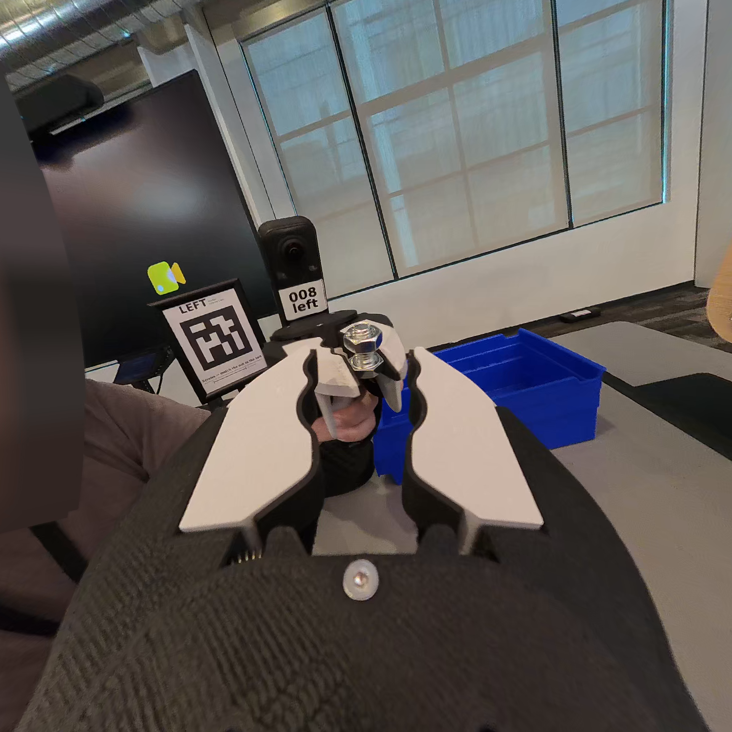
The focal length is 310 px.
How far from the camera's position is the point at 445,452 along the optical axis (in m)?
0.078

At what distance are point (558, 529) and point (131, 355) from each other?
6.541 ft

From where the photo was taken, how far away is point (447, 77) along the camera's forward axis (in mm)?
2368

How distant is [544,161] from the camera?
2.513 meters

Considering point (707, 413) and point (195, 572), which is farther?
point (707, 413)

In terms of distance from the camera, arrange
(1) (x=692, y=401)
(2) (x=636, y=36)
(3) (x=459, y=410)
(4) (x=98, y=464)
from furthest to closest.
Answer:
(2) (x=636, y=36) → (1) (x=692, y=401) → (4) (x=98, y=464) → (3) (x=459, y=410)

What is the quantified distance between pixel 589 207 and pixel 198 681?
3479 mm

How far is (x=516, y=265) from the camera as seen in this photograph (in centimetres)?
272.6

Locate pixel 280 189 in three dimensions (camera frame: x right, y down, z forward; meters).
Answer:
(-0.727, -1.505, 2.622)

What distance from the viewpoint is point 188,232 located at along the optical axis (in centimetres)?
137.1

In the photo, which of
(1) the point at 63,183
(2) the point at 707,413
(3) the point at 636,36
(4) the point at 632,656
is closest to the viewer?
(4) the point at 632,656

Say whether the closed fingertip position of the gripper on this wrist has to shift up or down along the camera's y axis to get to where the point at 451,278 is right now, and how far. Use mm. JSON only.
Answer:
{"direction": "up", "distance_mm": 790}

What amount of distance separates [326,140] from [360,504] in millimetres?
2977

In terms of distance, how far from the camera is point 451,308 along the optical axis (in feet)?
9.445

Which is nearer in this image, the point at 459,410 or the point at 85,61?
the point at 459,410

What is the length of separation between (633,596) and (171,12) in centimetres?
304.9

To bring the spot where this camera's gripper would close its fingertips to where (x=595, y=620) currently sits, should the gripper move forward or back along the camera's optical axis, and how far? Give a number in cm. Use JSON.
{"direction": "back", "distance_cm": 9.6}

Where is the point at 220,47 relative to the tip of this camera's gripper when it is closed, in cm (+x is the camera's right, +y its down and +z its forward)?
(-108.8, -238.2, 216.0)

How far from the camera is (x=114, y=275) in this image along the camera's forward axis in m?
1.449

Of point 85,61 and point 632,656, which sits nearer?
point 632,656

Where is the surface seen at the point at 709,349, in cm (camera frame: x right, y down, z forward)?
(55.7, -2.8, 49.8)

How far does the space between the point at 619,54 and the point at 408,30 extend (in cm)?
155.8

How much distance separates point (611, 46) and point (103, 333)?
12.703ft

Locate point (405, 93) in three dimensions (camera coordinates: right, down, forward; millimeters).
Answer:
(307, -2141, 2414)

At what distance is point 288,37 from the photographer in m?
2.326

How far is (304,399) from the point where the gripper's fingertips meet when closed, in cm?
5.4

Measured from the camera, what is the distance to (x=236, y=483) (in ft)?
0.231
